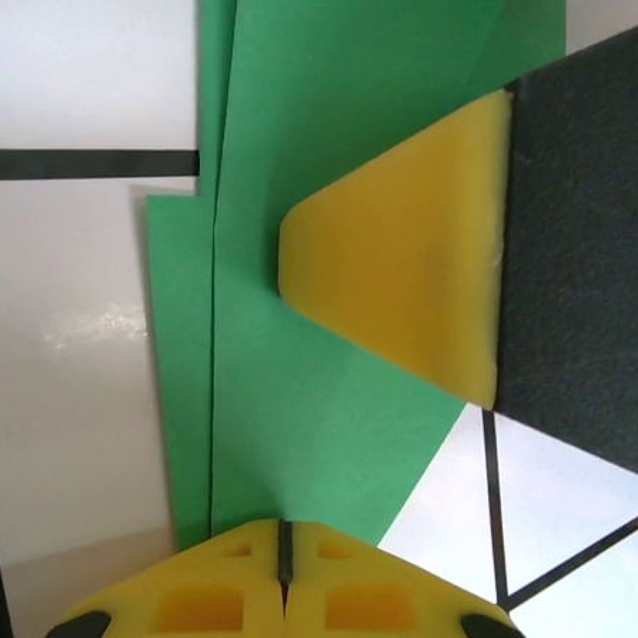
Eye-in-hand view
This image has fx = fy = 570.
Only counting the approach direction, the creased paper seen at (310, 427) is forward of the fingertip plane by 1.3 centimeters.
